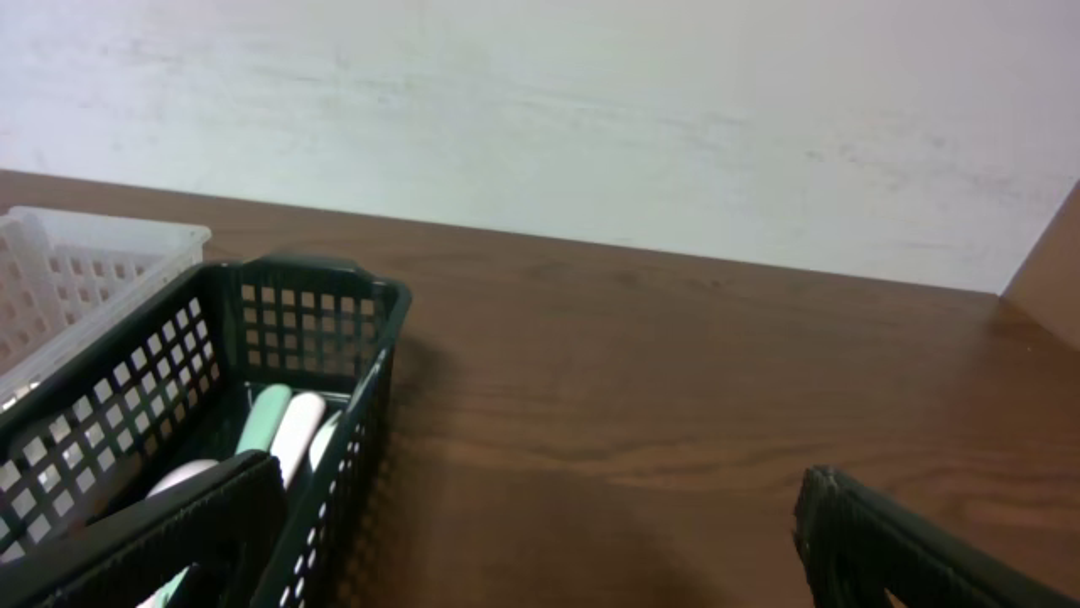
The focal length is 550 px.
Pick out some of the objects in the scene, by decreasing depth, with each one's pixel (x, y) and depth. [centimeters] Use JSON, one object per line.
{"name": "white plastic basket", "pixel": [66, 279], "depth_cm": 33.9}
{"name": "light green utensil", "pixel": [270, 406], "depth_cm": 32.7}
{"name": "black plastic basket", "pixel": [174, 382], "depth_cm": 29.4}

